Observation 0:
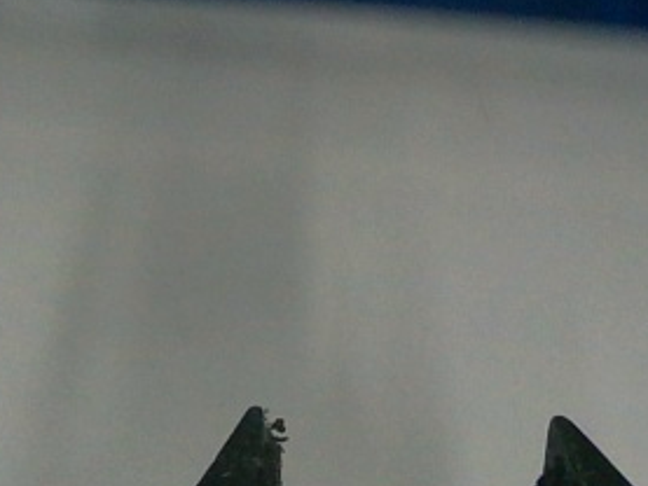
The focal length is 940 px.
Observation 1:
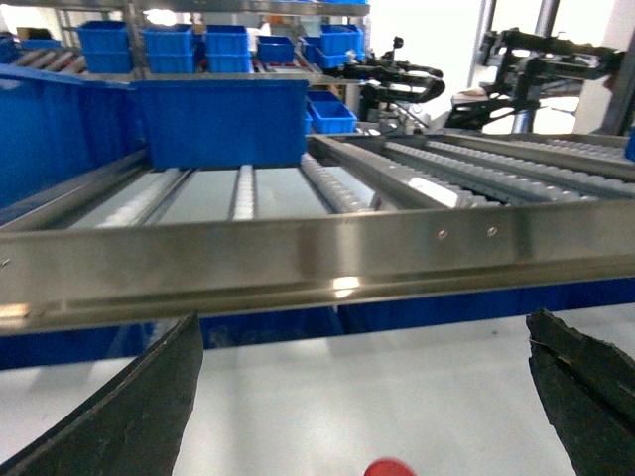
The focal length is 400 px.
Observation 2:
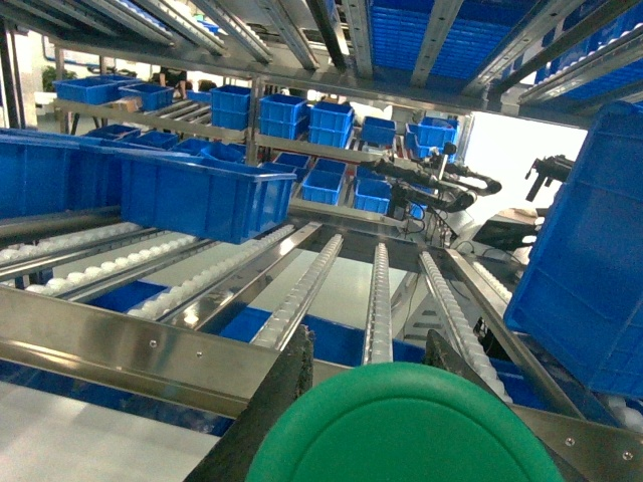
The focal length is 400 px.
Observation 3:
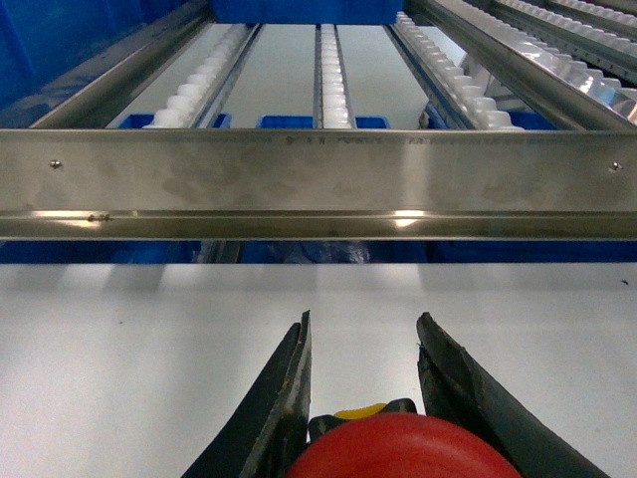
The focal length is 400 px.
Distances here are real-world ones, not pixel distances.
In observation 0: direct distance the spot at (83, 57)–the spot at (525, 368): 181 mm.
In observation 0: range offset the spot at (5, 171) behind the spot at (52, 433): 52 mm.
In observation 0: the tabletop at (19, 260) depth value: 266 mm.
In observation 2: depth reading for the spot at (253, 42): 1058 mm.
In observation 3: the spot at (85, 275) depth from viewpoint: 403 mm.
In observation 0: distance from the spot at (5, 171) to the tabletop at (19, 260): 36 mm.
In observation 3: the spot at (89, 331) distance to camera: 362 mm.
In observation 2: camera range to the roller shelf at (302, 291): 711 mm.
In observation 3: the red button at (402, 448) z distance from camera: 59 mm.
